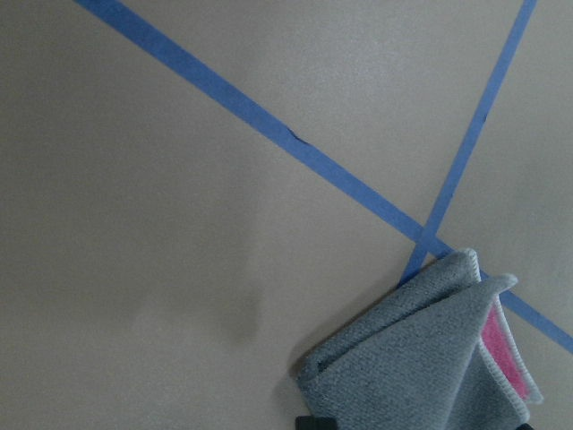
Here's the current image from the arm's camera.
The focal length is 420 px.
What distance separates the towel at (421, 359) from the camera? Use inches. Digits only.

8.1

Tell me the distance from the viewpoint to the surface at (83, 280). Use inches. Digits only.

6.4

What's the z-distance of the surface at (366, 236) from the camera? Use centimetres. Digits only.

22.0

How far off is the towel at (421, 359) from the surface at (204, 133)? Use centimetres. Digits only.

15.1

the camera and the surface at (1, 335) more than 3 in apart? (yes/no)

yes

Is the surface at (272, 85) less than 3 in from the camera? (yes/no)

no

